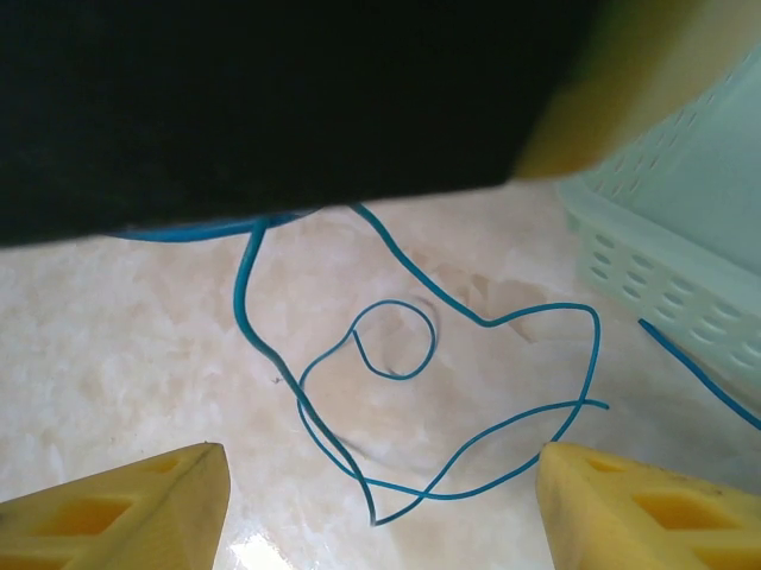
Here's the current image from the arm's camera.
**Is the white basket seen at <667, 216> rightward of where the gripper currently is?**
Yes

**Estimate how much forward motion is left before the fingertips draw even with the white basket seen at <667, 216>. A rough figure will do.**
Around 15 centimetres to go.

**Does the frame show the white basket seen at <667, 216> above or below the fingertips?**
In the frame, the white basket seen at <667, 216> is above the fingertips.

